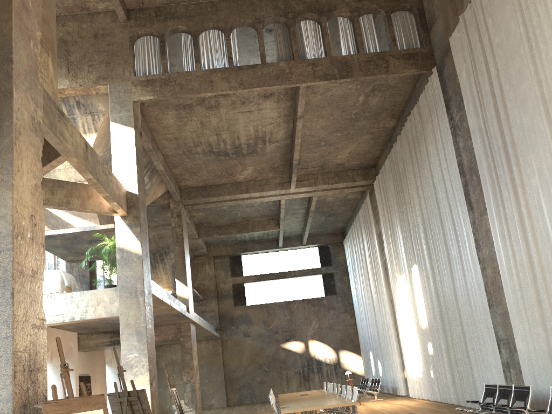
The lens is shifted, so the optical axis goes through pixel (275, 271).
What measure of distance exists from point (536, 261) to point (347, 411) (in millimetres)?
5442

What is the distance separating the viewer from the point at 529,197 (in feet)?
28.5

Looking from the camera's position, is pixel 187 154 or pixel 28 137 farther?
pixel 187 154

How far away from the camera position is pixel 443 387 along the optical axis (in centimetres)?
1407

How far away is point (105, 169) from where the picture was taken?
10199 mm

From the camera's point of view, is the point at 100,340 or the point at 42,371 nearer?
the point at 42,371

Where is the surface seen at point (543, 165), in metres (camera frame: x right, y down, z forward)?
(4.59, -1.81, 8.13)

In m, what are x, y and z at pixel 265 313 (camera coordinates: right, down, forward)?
(-0.62, 2.50, 27.91)

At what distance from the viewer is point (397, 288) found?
58.5 ft

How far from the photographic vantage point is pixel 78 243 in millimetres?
14695

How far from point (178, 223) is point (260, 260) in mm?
39045

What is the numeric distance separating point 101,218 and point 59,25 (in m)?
5.28

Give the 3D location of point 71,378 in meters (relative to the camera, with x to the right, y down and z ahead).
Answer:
(-7.33, 3.86, 16.98)

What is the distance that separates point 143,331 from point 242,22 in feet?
28.3

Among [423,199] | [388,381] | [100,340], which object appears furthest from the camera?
[388,381]

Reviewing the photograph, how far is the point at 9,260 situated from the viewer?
4285 millimetres

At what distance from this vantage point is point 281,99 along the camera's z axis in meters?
14.0

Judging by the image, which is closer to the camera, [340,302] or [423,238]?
[423,238]

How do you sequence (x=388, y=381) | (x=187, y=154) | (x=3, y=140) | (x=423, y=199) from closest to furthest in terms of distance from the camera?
(x=3, y=140)
(x=423, y=199)
(x=187, y=154)
(x=388, y=381)

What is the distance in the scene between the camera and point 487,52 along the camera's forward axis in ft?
31.4

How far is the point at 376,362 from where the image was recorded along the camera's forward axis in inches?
901

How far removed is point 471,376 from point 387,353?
8.31 metres

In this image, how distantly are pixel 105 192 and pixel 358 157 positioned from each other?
36.8ft
